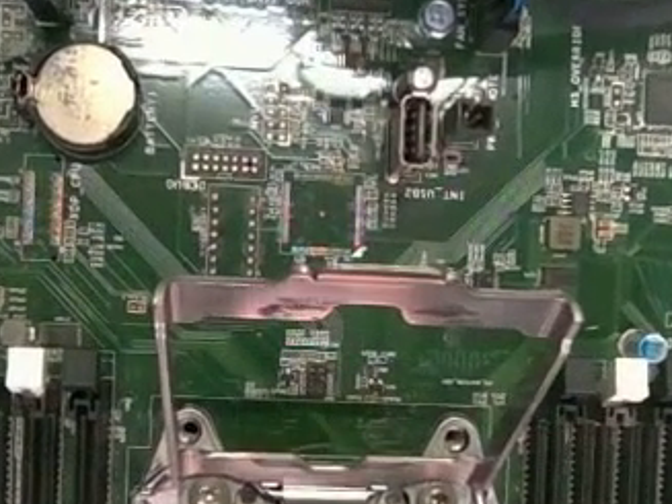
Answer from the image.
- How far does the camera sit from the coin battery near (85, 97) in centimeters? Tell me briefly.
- 16 cm, roughly.
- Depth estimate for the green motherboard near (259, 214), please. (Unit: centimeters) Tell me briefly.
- Around 17 cm.
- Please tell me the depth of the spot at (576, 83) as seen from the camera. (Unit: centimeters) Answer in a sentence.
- The spot at (576, 83) sits about 18 cm away.
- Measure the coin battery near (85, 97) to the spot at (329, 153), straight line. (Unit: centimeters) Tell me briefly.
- Straight line: 5 cm.
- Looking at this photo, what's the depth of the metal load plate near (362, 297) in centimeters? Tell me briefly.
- Roughly 17 cm from the viewpoint.
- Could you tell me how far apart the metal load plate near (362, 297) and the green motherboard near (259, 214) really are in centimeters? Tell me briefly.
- About 3 cm.
